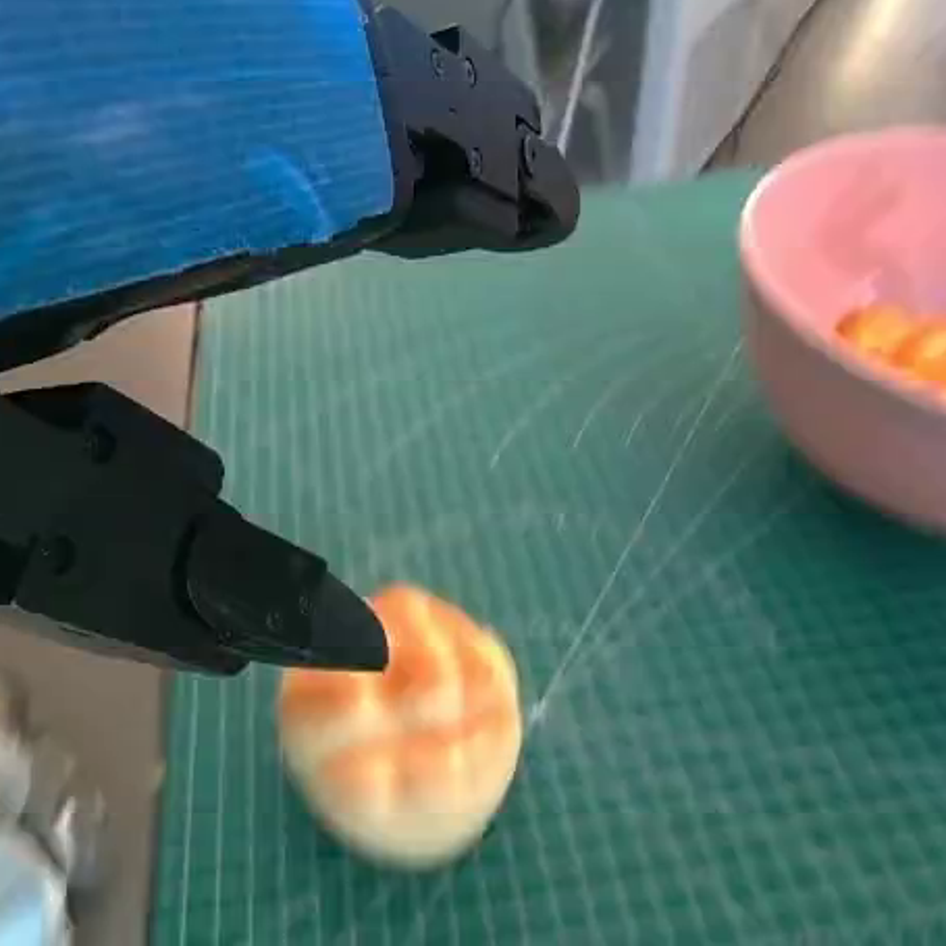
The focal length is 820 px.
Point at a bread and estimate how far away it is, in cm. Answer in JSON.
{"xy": [400, 757], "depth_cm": 19.9}
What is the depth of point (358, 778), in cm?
19.9
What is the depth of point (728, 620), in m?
0.29
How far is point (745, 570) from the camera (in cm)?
30.1
